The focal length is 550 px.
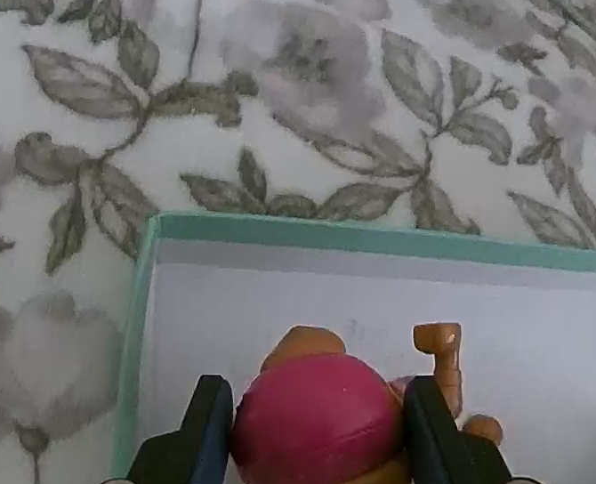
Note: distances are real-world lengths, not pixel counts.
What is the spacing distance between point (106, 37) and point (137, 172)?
0.069m

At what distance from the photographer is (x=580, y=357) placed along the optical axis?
0.201 metres

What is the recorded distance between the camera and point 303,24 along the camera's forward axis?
0.728 ft

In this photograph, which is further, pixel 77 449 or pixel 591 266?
pixel 591 266

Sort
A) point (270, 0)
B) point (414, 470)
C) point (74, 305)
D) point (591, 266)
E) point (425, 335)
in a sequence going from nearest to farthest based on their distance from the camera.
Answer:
1. point (414, 470)
2. point (425, 335)
3. point (74, 305)
4. point (591, 266)
5. point (270, 0)

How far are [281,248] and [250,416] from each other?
0.074m

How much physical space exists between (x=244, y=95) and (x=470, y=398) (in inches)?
5.63

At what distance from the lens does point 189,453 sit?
0.086 m

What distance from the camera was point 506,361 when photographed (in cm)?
19.0

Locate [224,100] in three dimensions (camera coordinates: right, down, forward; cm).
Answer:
(-2.9, -5.5, 20.8)

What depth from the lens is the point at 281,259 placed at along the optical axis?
0.174 meters

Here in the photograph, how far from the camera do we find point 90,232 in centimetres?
17.2

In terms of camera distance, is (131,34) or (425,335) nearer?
(425,335)

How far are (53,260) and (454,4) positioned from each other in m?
0.247

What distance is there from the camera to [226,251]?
0.167m

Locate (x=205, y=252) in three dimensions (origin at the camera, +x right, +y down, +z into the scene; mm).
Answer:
(-28, 3, 166)

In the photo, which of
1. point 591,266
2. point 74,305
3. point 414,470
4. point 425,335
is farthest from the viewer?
point 591,266

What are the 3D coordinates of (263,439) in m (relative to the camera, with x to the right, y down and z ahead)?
(-0.007, 0.037, 0.100)

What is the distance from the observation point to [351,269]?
183 millimetres

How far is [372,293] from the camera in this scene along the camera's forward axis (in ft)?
0.612

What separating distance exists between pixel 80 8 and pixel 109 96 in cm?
5.0

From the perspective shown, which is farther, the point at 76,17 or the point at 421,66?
the point at 421,66

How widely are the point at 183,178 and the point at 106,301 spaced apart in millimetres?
52
